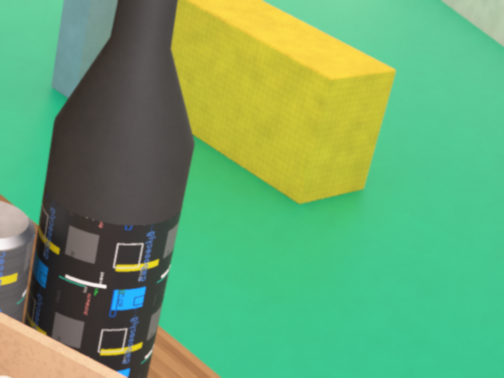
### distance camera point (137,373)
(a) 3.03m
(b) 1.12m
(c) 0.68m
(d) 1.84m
c

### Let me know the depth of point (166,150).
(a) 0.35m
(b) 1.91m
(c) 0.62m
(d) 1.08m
c

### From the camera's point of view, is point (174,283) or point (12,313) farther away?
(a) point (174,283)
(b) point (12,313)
a

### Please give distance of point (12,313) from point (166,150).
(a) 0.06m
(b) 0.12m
b

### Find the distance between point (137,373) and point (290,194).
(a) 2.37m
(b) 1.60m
a

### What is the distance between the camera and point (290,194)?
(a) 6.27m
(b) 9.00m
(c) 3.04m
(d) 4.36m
c

